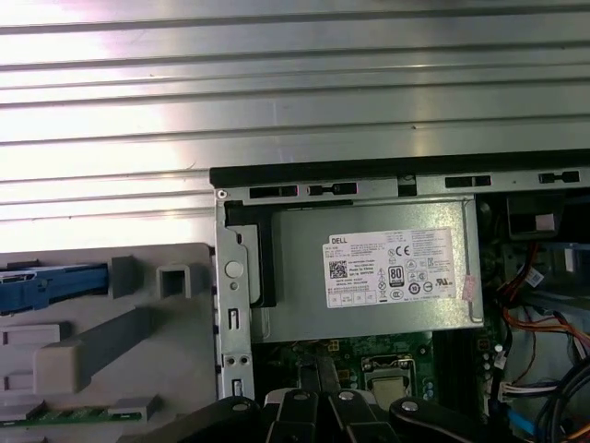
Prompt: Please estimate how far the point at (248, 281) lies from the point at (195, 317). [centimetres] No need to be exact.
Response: 19 centimetres

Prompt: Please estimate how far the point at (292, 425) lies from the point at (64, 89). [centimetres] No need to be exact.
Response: 42 centimetres

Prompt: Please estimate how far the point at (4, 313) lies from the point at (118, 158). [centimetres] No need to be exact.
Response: 20 centimetres

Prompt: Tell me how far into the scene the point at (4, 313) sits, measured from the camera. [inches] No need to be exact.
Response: 8 inches

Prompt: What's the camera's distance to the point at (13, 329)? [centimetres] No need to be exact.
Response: 35 centimetres

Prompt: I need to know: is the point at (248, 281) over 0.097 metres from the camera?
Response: Yes

